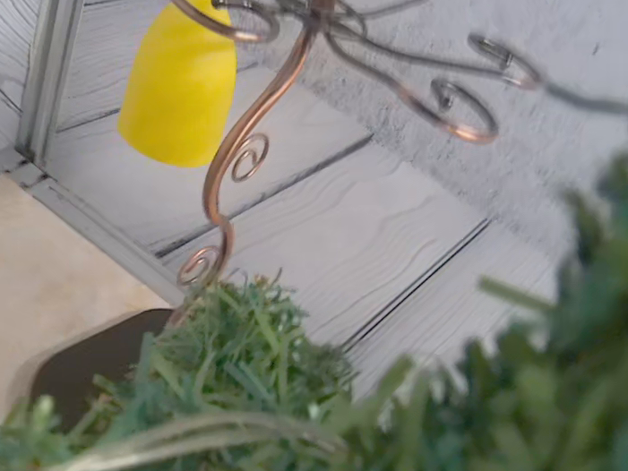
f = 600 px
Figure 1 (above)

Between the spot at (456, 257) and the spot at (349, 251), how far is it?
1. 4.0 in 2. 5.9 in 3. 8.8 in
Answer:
1
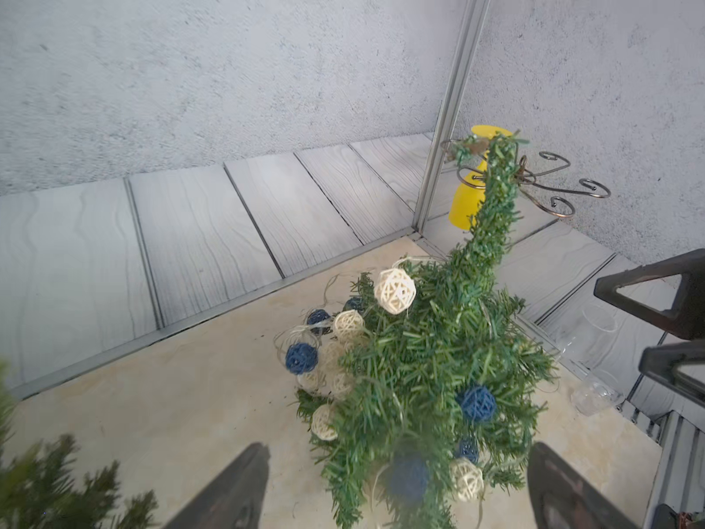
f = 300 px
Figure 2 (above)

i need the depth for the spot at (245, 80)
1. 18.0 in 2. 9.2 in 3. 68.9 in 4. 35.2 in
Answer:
1
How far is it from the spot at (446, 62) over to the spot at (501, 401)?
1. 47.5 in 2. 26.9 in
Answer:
2
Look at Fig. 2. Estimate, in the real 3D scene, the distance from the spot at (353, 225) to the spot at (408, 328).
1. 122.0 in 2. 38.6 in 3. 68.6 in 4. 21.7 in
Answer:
4
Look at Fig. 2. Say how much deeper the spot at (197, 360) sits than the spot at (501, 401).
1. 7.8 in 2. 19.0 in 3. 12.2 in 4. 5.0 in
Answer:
3
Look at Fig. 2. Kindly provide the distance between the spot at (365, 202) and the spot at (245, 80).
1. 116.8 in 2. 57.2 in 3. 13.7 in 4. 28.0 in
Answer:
3
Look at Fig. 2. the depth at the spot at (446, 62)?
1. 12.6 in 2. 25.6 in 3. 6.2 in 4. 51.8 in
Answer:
2
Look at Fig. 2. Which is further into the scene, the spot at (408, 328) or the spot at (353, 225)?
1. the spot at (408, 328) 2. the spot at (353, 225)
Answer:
2
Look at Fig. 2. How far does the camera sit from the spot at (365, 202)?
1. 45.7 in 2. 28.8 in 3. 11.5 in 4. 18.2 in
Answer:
2
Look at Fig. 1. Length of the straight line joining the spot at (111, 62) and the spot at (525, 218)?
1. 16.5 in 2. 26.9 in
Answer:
1
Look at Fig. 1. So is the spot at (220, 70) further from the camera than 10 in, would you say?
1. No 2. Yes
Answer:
2
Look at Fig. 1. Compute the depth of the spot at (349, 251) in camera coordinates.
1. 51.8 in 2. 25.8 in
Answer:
2
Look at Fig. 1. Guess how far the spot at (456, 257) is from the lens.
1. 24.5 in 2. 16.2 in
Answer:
1
